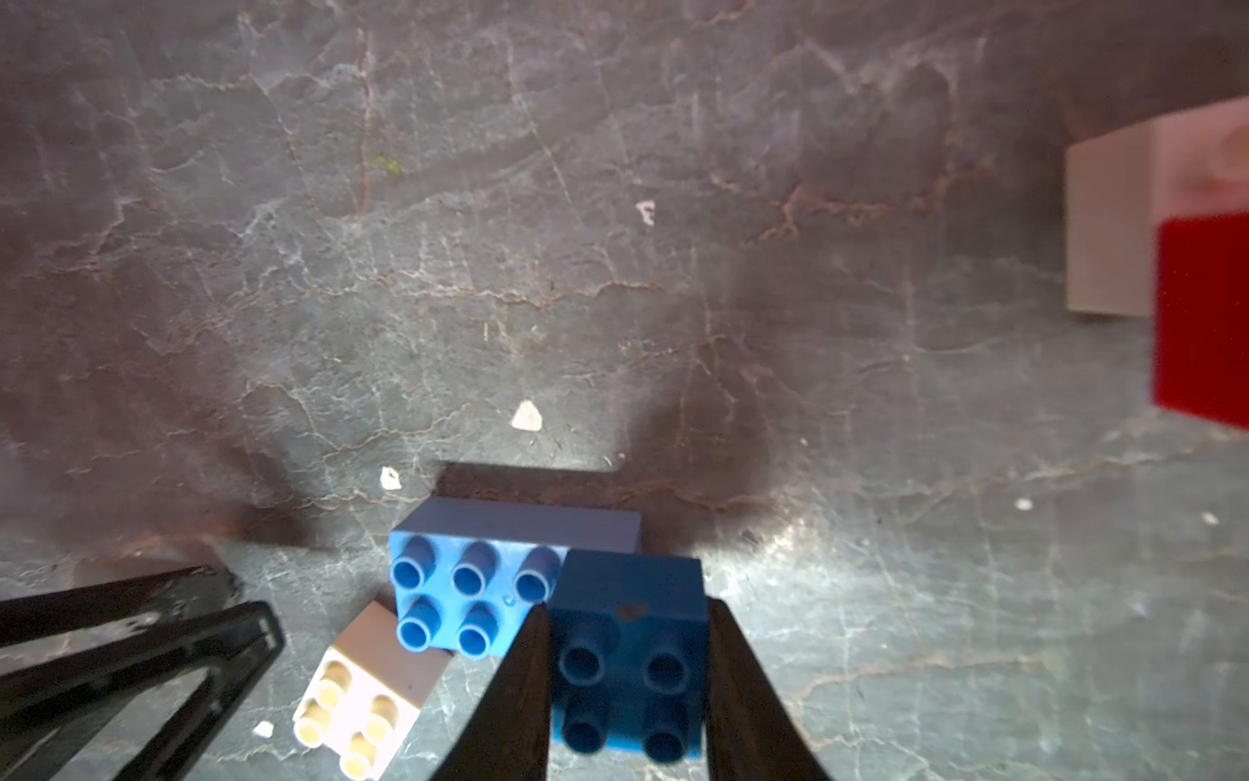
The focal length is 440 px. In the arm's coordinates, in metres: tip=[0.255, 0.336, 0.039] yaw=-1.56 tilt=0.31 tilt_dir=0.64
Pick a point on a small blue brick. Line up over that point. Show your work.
Small blue brick: at (626, 606)
Spot straight below the gripper: (619, 633)
Gap right in the picture ≈ 0.002 m
Gap up in the picture ≈ 0.010 m
Picture right, in the arm's axes = (cos(yaw), sin(yaw)) = (cos(-1.56), sin(-1.56)) = (0.011, -1.000)
Picture up, in the arm's axes = (-sin(yaw), cos(yaw)) = (1.000, 0.011)
Move = gap right * picture right + gap up * picture up = 0.002 * (0.011, -1.000) + 0.010 * (1.000, 0.011) = (0.010, -0.002) m
Goal = tip + move = (0.255, 0.336) + (0.010, -0.002) = (0.265, 0.334) m
Distance to move = sqrt(0.010^2 + (-0.002)^2) = 0.010 m
Already lined up (within 0.02 m)? 0.010 < 0.02, so yes
